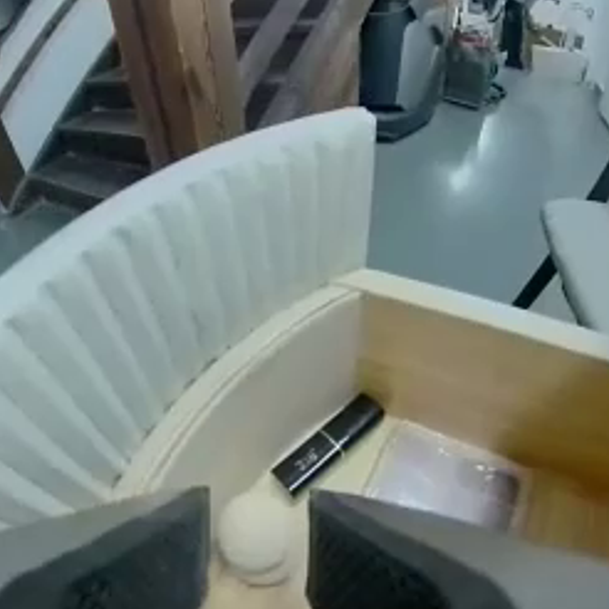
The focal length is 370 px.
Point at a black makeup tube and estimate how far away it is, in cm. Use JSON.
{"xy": [330, 441], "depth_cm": 20.5}
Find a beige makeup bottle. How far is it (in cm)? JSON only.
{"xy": [256, 533], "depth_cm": 17.8}
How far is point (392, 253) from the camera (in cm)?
116.8
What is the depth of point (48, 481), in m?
0.09
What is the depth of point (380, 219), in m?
1.30
